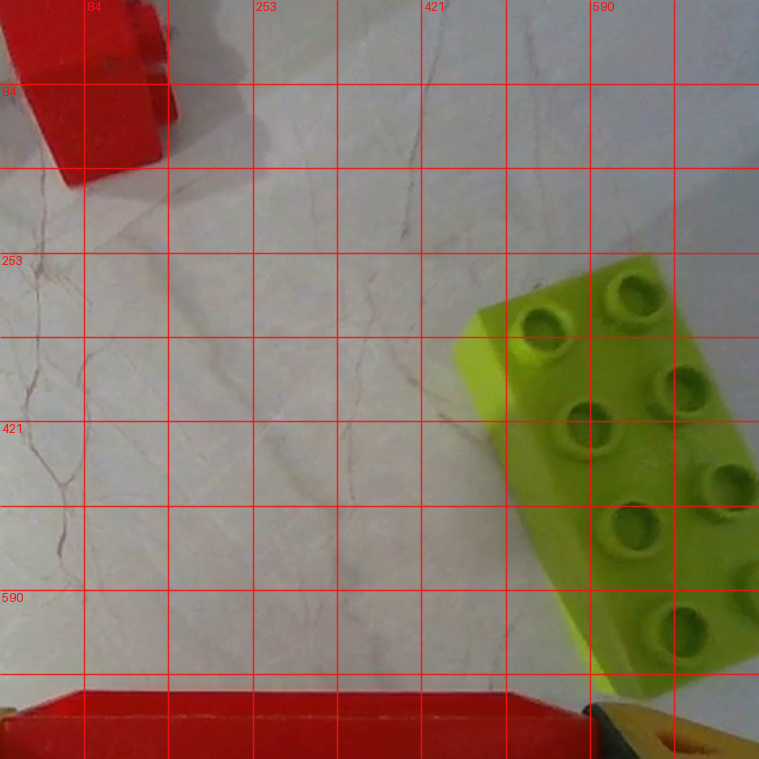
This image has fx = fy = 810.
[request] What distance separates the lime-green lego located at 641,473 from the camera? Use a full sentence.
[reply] Relative to the camera, the lime-green lego located at 641,473 sits at a depth of 12.0 cm.
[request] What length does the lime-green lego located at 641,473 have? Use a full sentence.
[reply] The longest visible dimension of the lime-green lego located at 641,473 is 6.2 cm.
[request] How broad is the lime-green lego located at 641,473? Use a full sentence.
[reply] The lime-green lego located at 641,473 is roughly 3.6 cm across.
